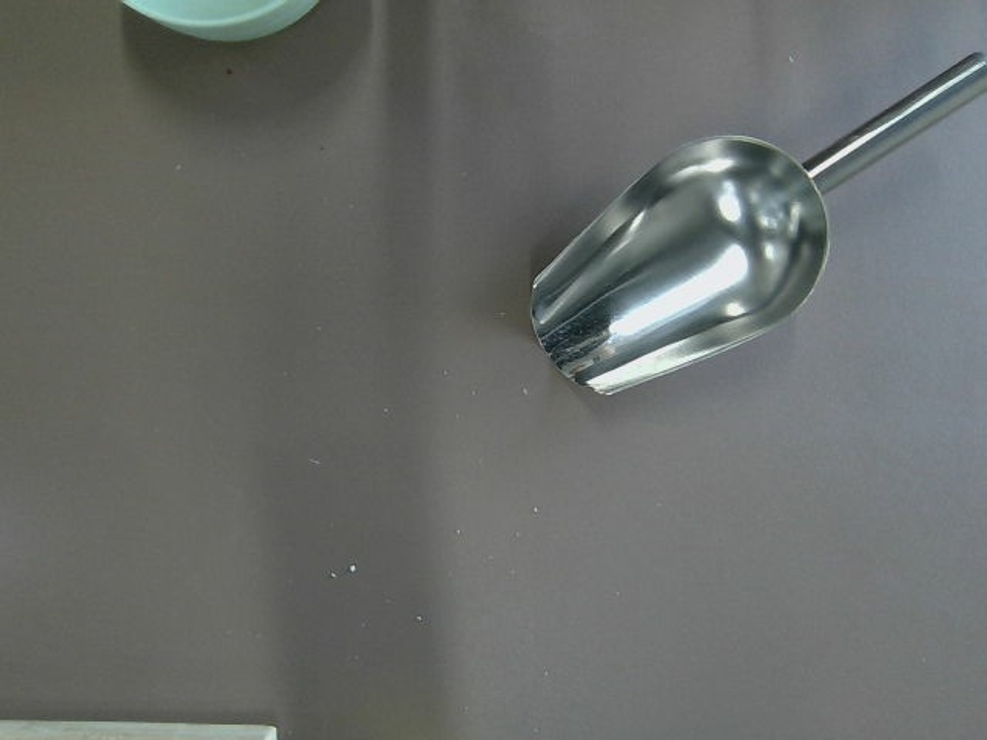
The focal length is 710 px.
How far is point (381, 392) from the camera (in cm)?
38.0
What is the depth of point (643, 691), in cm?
37.4
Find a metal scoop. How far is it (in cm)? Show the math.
Location: (711, 247)
Endpoints: (715, 139), (819, 275)
Apparent size = sqrt((819 - 715)^2 + (275 - 139)^2) = 171 px
Physical size ≈ 8.1 cm
Depth = focal length * physical size / apparent size = 710 * 8.1 / 171 = 33.6 cm
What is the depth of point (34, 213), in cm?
38.6
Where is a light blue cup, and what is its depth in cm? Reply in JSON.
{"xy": [201, 26], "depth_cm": 33.0}
